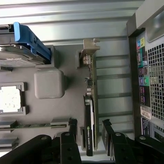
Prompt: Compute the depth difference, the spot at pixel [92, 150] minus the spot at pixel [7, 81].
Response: -2.6 inches

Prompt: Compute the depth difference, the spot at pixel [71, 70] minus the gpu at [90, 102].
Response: 2.9 inches

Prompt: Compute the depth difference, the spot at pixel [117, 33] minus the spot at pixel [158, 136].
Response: 1.5 inches

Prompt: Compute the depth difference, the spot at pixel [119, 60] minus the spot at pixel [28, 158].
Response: 7.7 inches

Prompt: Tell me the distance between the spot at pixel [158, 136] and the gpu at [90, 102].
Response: 5.8 inches

